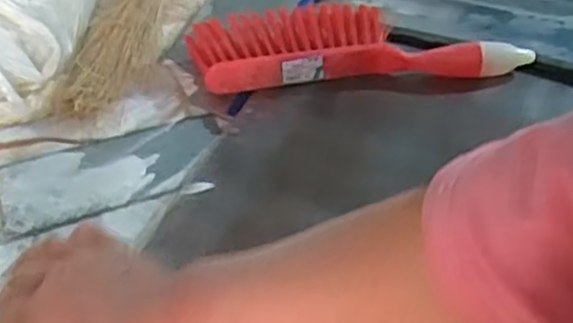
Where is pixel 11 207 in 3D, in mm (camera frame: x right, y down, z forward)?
(-234, 40, 638)

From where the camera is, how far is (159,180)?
2.168 ft

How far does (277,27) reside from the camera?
0.722m

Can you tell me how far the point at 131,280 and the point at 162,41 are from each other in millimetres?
408

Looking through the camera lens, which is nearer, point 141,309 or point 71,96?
point 141,309

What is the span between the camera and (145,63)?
28.31 inches

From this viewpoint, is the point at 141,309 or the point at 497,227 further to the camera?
the point at 141,309

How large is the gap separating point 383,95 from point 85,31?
0.933 feet

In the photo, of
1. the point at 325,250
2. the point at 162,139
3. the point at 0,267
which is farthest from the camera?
the point at 162,139

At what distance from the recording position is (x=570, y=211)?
29.6 centimetres

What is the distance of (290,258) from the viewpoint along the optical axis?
0.397m

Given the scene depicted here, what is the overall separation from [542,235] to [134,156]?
0.438 meters

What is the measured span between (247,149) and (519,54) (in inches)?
10.36

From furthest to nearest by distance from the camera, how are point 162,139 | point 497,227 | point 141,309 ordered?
point 162,139, point 141,309, point 497,227

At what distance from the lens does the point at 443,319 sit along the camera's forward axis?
358 millimetres

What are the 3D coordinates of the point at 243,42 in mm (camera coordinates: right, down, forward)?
(-40, -111, 701)

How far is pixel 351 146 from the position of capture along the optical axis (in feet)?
2.084

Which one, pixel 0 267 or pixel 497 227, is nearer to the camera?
pixel 497 227

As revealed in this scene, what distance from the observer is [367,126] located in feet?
2.114

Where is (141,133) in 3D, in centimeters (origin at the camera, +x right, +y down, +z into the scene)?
(-13.3, -2.5, 68.5)

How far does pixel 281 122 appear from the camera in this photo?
67.1 centimetres

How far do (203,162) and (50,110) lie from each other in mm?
153

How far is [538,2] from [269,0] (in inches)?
10.75
